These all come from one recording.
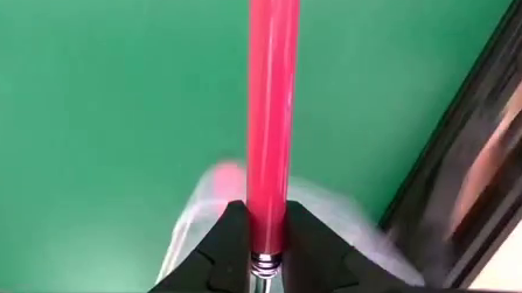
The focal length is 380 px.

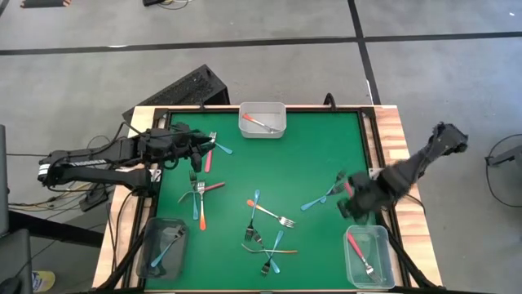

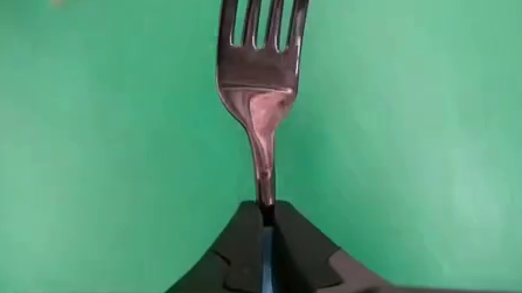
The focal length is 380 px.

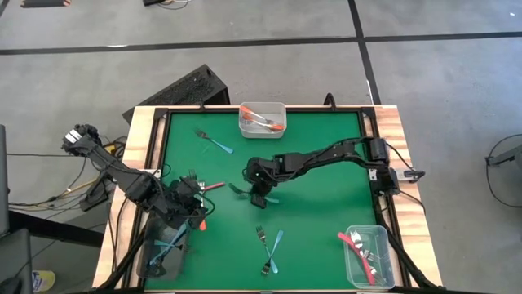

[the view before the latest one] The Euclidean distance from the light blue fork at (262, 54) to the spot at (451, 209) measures 9.3 cm.
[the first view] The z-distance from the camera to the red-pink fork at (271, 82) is 8.7 cm.
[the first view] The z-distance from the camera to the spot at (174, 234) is 29.2 cm.
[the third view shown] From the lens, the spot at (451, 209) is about 14.6 cm away.
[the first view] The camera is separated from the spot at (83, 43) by 24.0 cm.
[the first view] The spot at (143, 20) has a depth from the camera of 23.6 cm.
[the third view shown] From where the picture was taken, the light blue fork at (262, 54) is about 11.2 cm away.
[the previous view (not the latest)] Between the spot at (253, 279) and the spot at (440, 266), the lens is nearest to the spot at (253, 279).
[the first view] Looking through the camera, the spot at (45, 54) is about 24.1 cm away.
